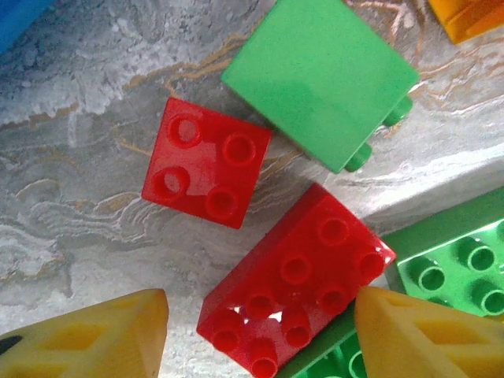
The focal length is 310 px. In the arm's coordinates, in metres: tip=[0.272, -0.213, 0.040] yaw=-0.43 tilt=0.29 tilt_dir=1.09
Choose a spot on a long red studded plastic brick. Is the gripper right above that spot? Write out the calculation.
Long red studded plastic brick: pixel (303, 273)
Going straight down, the gripper lands at: (260, 297)
Error right in the image ≈ 0.014 m
Error up in the image ≈ 0.008 m
Image right, in the arm's axes = (cos(yaw), sin(yaw)) = (cos(-0.43), sin(-0.43)) = (0.909, -0.417)
Image up, in the arm's axes = (-sin(yaw), cos(yaw)) = (0.417, 0.909)
Move = error right × image right + error up × image up = 0.014 × (0.909, -0.417) + 0.008 × (0.417, 0.909) = (0.016, 0.001) m
Target = tip + move = (0.272, -0.213) + (0.016, 0.001) = (0.288, -0.212) m
Length of the move = √(0.016² + 0.001²) = 0.016 m
Lined up (within 0.02 m)? 0.016 < 0.02, so yes
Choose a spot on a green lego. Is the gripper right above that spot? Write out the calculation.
Green lego: pixel (313, 68)
Going straight down, the gripper lands at: (260, 297)
Error right in the image ≈ 0.013 m
Error up in the image ≈ 0.067 m
Image right, in the arm's axes = (cos(yaw), sin(yaw)) = (cos(-0.43), sin(-0.43)) = (0.909, -0.417)
Image up, in the arm's axes = (-sin(yaw), cos(yaw)) = (0.417, 0.909)
Move = error right × image right + error up × image up = 0.013 × (0.909, -0.417) + 0.067 × (0.417, 0.909) = (0.040, 0.055) m
Target = tip + move = (0.272, -0.213) + (0.040, 0.055) = (0.312, -0.158) m
Length of the move = √(0.040² + 0.055²) = 0.068 m
Lined up (within 0.02 m)? 0.068 ≥ 0.02, so no
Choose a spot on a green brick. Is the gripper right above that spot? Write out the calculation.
Green brick: pixel (333, 356)
Going straight down, the gripper lands at: (260, 297)
Error right in the image ≈ 0.026 m
Error up in the image ≈ -0.025 m
Image right, in the arm's axes = (cos(yaw), sin(yaw)) = (cos(-0.43), sin(-0.43)) = (0.909, -0.417)
Image up, in the arm's axes = (-sin(yaw), cos(yaw)) = (0.417, 0.909)
Move = error right × image right + error up × image up = 0.026 × (0.909, -0.417) + (-0.025) × (0.417, 0.909) = (0.013, -0.034) m
Target = tip + move = (0.272, -0.213) + (0.013, -0.034) = (0.285, -0.247) m
Length of the move = √(0.013² + (-0.034)²) = 0.036 m
Lined up (within 0.02 m)? 0.036 ≥ 0.02, so no
